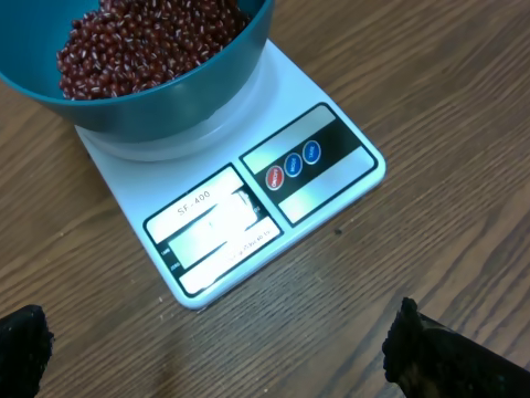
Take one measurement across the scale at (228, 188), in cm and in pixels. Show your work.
Actual span ~ 15.2 cm
Edge pixels: (130, 223), (330, 99)
Span in the image = sqrt((330 - 130)**2 + (223 - 99)**2) = 235 px
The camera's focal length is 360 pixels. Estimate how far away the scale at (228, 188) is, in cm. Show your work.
Distance from the camera = focal length * actual span / span in the image = 360 * 15.2 / 235 = 23.3 cm
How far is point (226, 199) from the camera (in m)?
0.221
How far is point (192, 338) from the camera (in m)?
0.212
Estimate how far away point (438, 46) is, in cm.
26.3
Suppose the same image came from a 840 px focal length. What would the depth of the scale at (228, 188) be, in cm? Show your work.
Distance from the camera = focal length * actual span / span in the image = 840 * 15.2 / 235 = 54.3 cm
